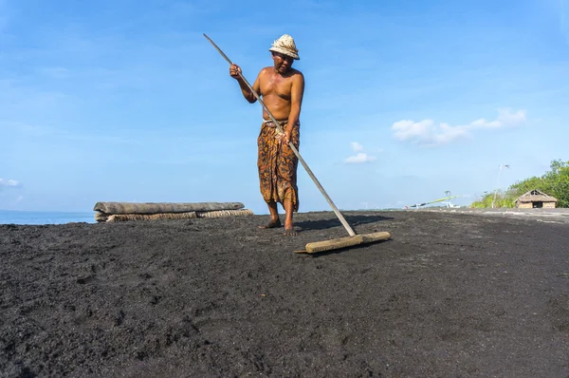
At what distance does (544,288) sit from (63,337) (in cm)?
381

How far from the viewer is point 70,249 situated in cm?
448

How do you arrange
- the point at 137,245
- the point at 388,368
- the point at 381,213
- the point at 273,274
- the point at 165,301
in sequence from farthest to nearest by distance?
the point at 381,213, the point at 137,245, the point at 273,274, the point at 165,301, the point at 388,368

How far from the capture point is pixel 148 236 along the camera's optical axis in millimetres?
5141

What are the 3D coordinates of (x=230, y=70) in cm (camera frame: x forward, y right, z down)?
(605, -70, -154)

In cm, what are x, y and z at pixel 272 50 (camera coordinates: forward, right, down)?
(552, -14, -164)

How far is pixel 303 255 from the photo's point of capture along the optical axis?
14.7 ft

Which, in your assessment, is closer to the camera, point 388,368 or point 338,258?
point 388,368

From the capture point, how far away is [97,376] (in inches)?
91.2

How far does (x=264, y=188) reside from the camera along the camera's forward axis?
5.87m

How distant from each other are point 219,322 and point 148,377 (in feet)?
2.29

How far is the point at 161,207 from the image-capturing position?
8.27 meters

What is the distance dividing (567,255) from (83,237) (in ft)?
18.1

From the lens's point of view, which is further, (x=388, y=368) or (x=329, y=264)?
(x=329, y=264)

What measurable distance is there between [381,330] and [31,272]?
281cm

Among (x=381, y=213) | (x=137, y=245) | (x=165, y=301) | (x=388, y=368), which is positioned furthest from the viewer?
(x=381, y=213)

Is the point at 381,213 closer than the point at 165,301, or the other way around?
the point at 165,301

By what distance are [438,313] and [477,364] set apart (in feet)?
2.11

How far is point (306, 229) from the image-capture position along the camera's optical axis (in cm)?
620

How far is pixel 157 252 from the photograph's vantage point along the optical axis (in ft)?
14.5

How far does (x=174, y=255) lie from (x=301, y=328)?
178 centimetres

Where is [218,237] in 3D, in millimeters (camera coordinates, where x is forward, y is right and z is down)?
(5262, -747, 554)

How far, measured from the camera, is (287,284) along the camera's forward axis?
3.70 metres
